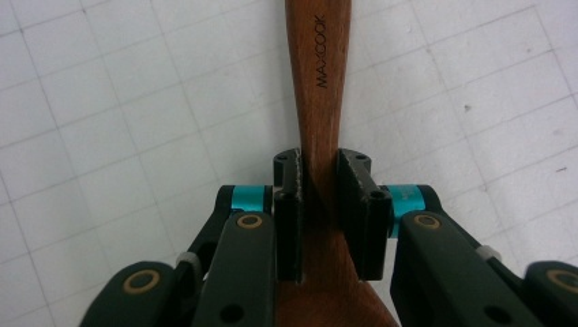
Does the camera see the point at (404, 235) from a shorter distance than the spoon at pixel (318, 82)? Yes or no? yes
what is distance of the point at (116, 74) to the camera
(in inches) 4.4 inches
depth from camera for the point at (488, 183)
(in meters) 0.114 meters
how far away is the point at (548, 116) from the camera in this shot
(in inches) 4.6 inches
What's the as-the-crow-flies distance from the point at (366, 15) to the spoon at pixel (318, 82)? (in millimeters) 46 millimeters
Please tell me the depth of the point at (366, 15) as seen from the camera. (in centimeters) 11.6 centimeters
